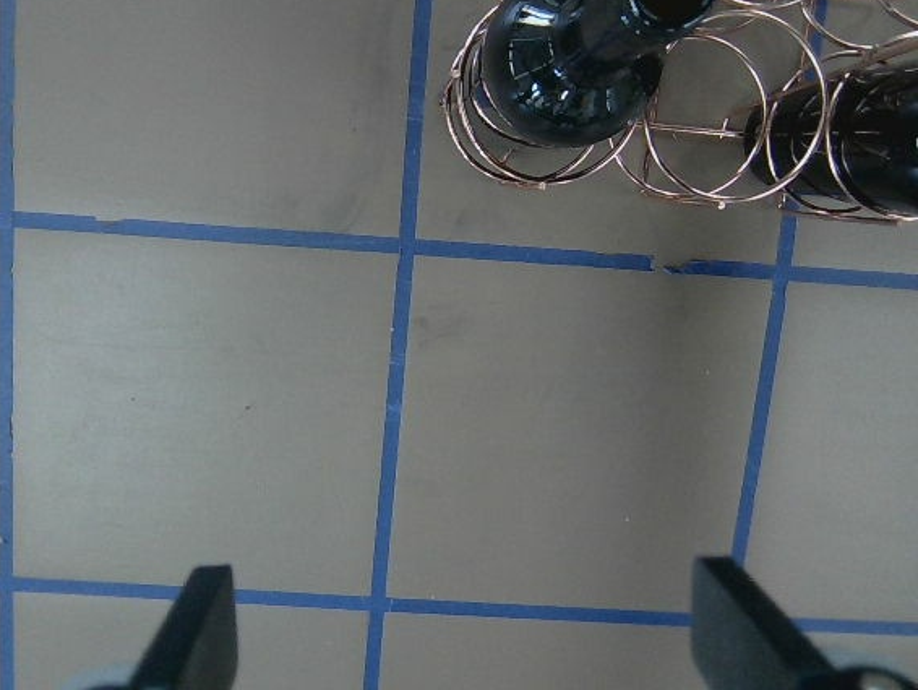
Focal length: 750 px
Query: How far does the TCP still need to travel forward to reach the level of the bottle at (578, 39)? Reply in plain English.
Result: Along the gripper's pointing direction, the bottle at (578, 39) lies ahead of the fingertips by 4.1 in.
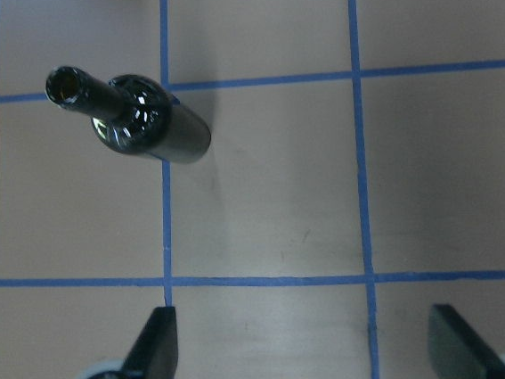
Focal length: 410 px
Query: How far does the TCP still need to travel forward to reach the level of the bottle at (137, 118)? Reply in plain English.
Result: Along the gripper's pointing direction, the bottle at (137, 118) lies ahead of the fingertips by 7.4 in.
